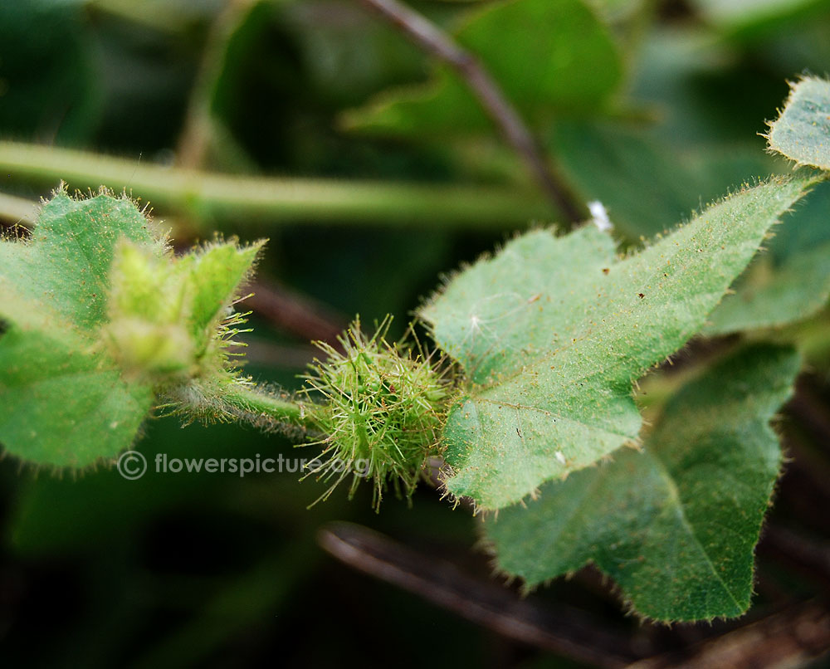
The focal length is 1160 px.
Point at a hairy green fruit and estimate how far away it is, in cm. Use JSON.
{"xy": [377, 411], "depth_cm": 15.3}
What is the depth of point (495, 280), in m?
0.18
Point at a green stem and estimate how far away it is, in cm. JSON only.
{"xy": [265, 406], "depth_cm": 15.4}
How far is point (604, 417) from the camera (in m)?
0.15
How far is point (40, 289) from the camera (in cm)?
15.8
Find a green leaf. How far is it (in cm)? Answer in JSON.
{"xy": [578, 337], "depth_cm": 16.1}
